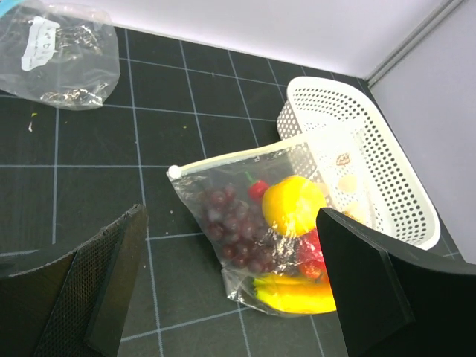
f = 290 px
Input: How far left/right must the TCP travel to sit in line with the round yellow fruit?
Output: 6.9 centimetres right
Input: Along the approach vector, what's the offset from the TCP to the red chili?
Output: 14.0 centimetres
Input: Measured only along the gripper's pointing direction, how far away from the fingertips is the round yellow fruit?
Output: 11.7 centimetres
